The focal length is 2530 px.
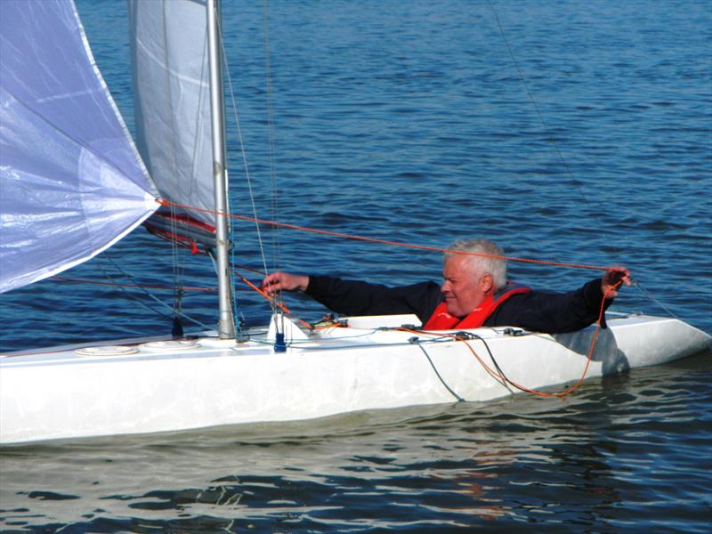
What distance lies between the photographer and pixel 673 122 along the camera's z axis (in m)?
31.9

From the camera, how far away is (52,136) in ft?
38.2

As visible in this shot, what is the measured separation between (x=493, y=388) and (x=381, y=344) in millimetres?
870

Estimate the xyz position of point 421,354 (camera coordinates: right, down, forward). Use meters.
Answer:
(0.33, 0.44, 12.70)

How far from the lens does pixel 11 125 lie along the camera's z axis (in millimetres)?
11531

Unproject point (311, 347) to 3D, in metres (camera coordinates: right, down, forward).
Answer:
(-0.22, 0.40, 12.53)

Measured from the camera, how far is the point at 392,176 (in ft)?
85.8

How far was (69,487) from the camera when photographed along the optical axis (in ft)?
36.4

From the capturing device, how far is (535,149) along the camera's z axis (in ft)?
95.5

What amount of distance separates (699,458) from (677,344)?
3.01 meters

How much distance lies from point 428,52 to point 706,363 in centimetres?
2772

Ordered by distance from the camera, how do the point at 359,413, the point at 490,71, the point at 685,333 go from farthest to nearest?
the point at 490,71 → the point at 685,333 → the point at 359,413

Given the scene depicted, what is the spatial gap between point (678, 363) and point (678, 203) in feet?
29.6

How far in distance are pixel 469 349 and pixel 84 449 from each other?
2.19 meters

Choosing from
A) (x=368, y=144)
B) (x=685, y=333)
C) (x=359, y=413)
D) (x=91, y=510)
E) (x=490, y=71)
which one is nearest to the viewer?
(x=91, y=510)

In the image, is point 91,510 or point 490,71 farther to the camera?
point 490,71

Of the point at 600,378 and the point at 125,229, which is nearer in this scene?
the point at 125,229

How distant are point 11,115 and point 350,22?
38.3 metres

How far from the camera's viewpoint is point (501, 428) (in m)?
12.7

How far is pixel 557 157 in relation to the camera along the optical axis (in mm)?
28469

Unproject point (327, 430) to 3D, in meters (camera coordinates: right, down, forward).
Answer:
(-0.14, 0.80, 12.37)

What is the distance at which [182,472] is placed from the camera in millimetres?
11430

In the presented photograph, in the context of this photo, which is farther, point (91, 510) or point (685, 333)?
point (685, 333)
